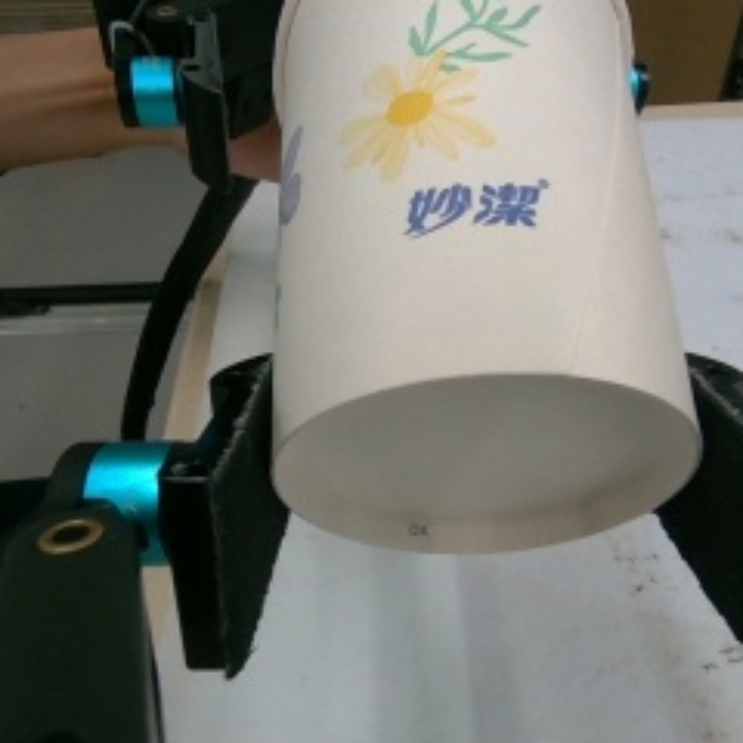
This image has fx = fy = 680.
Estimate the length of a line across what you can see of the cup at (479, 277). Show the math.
Actual size ≈ 4.3 cm
Opposite edges: (280, 277), (667, 277)
Apparent size = 667 − 280 = 387 px
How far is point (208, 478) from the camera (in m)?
0.067
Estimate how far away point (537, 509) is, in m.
0.088
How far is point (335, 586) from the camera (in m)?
0.208
